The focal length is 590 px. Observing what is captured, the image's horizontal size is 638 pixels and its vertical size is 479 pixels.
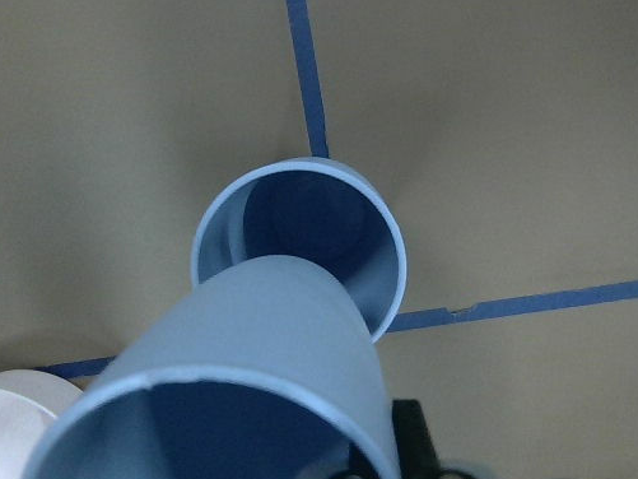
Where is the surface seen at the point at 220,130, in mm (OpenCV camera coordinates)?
(-52, -58, 313)

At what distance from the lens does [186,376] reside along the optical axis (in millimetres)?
109

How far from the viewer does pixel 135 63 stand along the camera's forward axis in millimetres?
309

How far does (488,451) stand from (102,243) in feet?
0.817

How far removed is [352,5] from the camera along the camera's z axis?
0.959ft

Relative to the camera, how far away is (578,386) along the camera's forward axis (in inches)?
12.91

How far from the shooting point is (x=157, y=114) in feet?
1.031

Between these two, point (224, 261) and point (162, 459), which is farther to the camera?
point (224, 261)

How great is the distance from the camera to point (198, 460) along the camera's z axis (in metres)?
0.176

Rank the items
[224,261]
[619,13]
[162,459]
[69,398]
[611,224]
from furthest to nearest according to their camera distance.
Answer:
[69,398], [611,224], [619,13], [224,261], [162,459]

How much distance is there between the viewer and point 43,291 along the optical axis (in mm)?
344

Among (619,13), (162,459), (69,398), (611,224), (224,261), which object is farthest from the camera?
(69,398)

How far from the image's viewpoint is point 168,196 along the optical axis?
1.064 feet

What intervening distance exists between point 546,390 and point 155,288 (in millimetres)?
227

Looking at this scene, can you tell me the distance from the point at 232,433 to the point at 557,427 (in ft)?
0.732

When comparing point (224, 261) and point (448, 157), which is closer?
point (224, 261)

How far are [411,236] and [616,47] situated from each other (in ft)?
0.454

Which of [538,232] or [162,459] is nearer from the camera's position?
[162,459]

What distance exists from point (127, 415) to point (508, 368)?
0.232m

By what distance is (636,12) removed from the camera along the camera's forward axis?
0.280 meters

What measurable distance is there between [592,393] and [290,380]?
0.905 ft

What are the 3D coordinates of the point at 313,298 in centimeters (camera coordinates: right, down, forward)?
(-0.1, 1.6, 16.5)

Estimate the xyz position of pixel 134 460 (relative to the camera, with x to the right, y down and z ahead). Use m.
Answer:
(-0.048, 0.058, 0.159)
